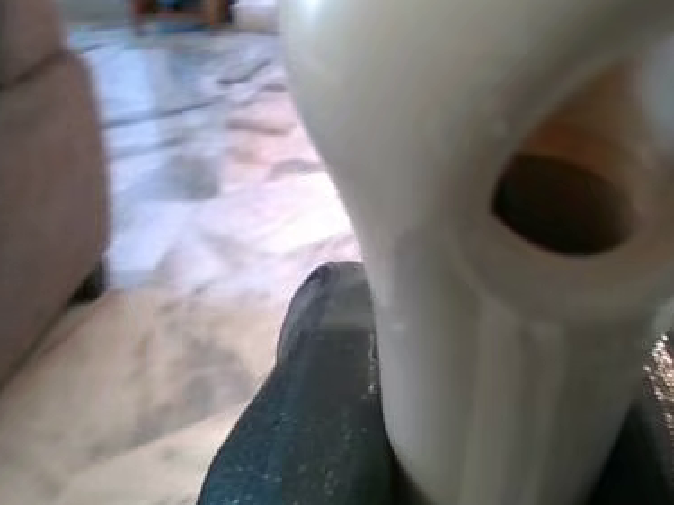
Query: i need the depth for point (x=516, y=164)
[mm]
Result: 60 millimetres
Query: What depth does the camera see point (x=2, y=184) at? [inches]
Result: 40.0 inches
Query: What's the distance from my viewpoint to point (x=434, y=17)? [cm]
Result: 4.8 centimetres
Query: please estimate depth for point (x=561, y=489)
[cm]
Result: 6.2 centimetres
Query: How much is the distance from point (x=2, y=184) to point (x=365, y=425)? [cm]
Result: 105.4 centimetres
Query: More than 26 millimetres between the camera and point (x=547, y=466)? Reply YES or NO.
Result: YES
